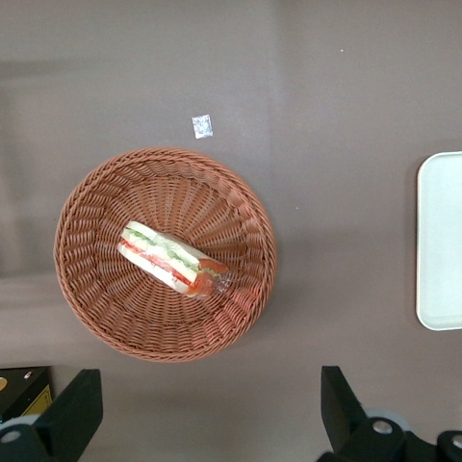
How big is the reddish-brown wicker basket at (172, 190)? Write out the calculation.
Real size: about 29.7 cm
Opposite edges: (54, 255), (275, 255)
Size in the image = 275 - 54 = 221 px
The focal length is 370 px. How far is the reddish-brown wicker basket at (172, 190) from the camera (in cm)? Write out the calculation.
Distance from the camera = focal length * real size / size in the image = 370 * 29.7 / 221 = 49.7 cm
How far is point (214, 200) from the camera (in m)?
0.529
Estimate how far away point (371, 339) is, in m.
0.576
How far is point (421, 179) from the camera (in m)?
0.531
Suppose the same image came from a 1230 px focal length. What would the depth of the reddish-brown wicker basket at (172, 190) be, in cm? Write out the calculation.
Distance from the camera = focal length * real size / size in the image = 1230 * 29.7 / 221 = 165.3 cm
